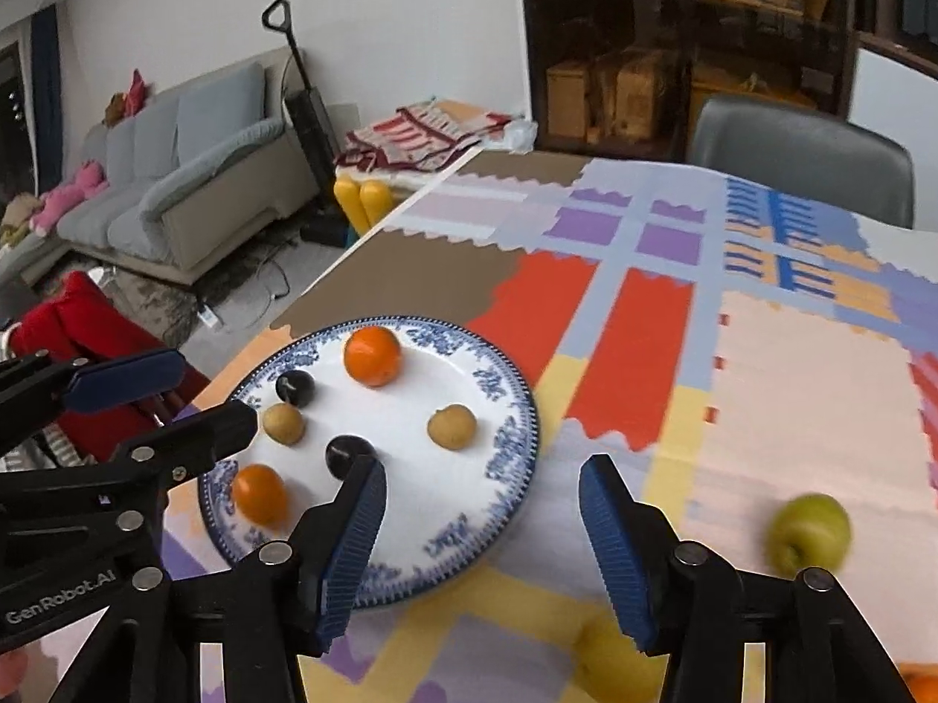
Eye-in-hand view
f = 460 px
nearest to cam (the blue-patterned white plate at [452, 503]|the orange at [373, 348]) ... blue-patterned white plate
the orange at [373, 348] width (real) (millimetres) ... 39
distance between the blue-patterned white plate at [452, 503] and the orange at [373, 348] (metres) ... 0.113
